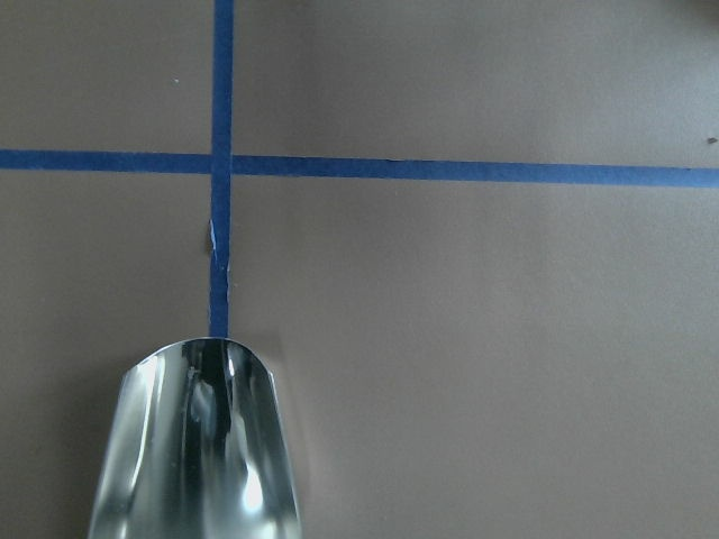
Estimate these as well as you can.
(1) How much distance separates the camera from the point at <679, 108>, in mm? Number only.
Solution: 279
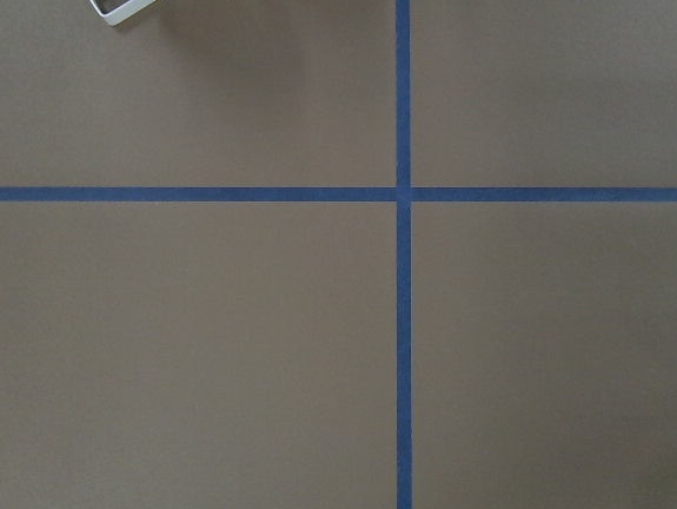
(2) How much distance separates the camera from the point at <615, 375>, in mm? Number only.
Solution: 377
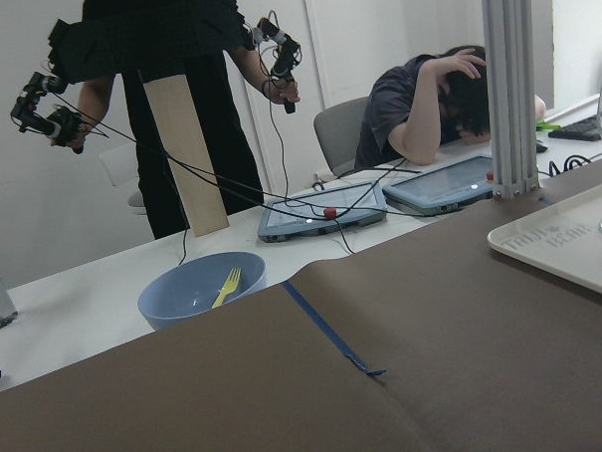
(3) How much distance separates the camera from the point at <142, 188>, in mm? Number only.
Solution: 1323
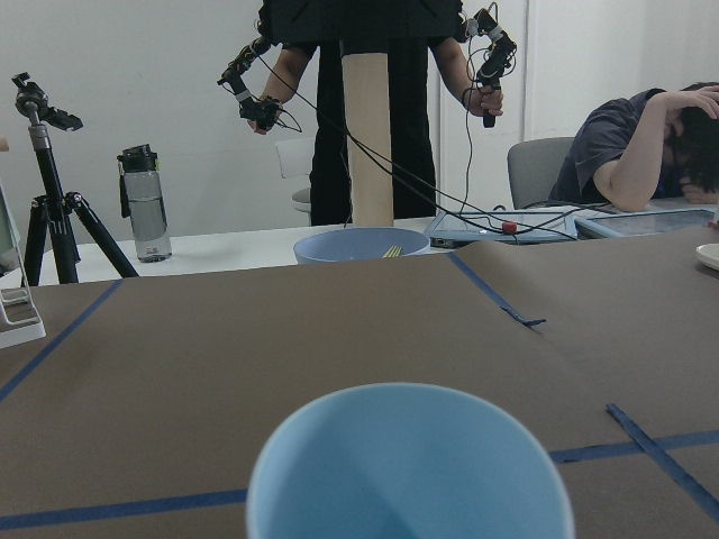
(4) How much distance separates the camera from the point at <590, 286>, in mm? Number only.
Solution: 516
